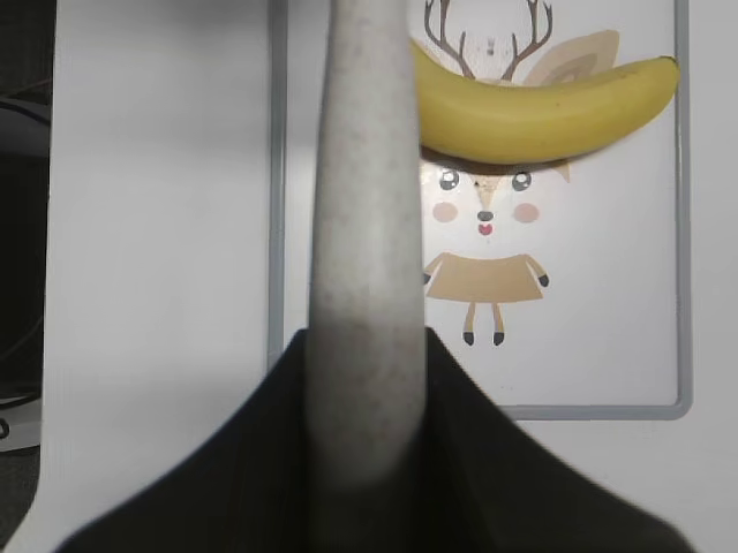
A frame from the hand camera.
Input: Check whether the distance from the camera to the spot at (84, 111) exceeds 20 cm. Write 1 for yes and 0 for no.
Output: 1
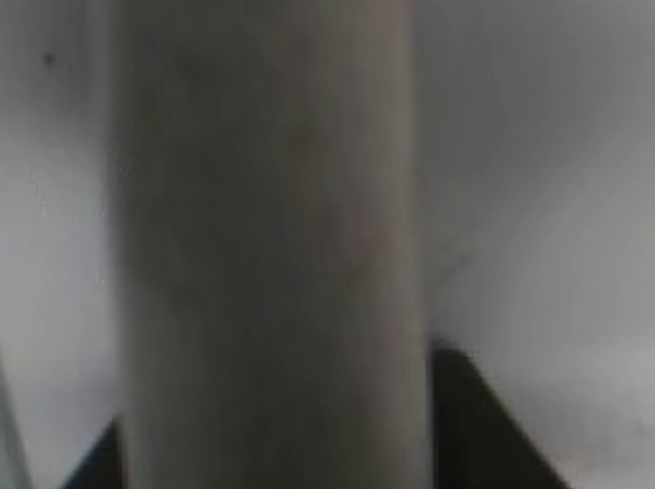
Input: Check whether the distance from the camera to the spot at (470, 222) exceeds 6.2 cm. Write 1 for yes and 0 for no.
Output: 1
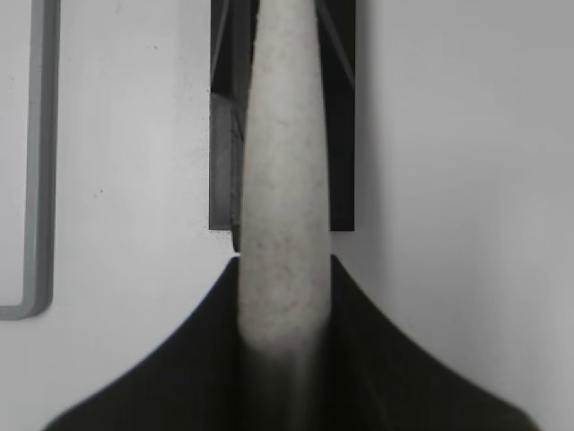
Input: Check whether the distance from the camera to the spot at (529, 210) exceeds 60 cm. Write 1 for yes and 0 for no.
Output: 0
